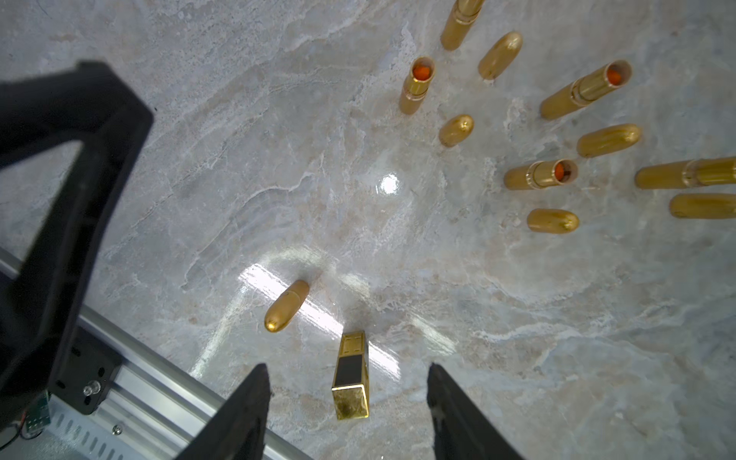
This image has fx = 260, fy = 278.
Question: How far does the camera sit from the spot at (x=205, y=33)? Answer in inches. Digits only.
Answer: 9.3

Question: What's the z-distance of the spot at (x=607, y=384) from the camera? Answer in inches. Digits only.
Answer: 9.4

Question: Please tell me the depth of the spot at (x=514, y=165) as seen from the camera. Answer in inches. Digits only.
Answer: 9.0

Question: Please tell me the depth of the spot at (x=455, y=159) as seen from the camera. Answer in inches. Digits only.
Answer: 9.1

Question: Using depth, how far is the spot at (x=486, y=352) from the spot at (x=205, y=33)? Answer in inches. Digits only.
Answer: 15.0

